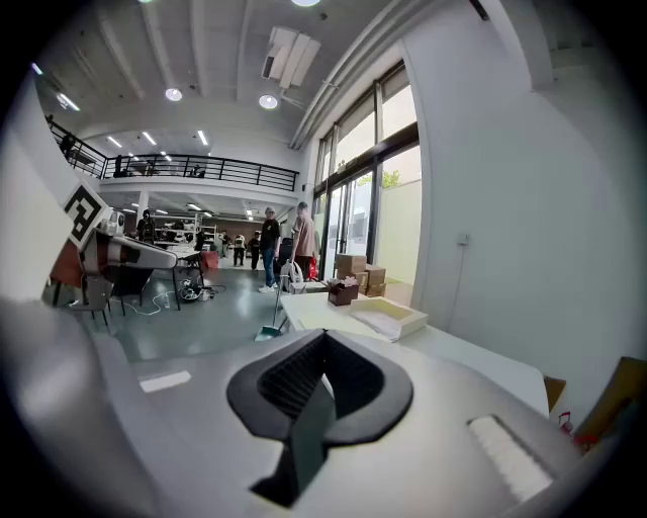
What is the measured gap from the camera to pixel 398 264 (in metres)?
1.774

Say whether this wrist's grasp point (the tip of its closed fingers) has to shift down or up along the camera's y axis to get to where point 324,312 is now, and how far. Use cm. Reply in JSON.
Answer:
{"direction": "down", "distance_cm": 24.5}

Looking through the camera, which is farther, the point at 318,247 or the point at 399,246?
the point at 318,247

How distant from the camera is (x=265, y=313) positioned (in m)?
2.095

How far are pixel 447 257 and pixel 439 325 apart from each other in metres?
0.546

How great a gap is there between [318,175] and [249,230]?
14.279 ft

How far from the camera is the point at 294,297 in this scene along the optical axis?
907 millimetres

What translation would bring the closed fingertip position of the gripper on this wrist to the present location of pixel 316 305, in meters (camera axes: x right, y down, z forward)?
(-0.038, 0.238, 0.717)

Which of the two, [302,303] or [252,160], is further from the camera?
[252,160]

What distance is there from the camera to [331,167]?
11.574 ft

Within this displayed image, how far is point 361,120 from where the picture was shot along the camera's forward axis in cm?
257.6

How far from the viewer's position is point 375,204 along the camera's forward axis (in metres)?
2.109

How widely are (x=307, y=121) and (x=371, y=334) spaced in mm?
5208

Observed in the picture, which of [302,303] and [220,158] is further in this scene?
[220,158]

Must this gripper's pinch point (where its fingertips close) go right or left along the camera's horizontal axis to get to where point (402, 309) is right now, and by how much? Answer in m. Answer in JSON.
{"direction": "right", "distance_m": 0.401}

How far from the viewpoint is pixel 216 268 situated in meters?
4.361

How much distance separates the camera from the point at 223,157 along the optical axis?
3.930 meters

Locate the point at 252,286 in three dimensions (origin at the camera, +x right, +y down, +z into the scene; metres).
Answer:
(-1.631, 0.760, 3.182)

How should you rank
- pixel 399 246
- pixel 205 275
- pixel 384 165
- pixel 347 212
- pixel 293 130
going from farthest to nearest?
pixel 293 130, pixel 205 275, pixel 347 212, pixel 384 165, pixel 399 246

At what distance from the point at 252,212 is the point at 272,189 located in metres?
2.213

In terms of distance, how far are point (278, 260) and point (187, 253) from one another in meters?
1.892

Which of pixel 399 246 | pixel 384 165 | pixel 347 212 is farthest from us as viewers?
pixel 347 212

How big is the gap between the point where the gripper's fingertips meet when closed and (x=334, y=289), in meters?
0.829

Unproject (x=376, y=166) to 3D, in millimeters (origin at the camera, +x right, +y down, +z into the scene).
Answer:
(789, -1325, 2088)

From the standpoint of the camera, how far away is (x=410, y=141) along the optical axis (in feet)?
5.034

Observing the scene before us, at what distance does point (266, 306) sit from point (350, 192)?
2540 mm

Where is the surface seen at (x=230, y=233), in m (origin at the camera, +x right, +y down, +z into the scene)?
(-4.352, -0.913, 6.376)
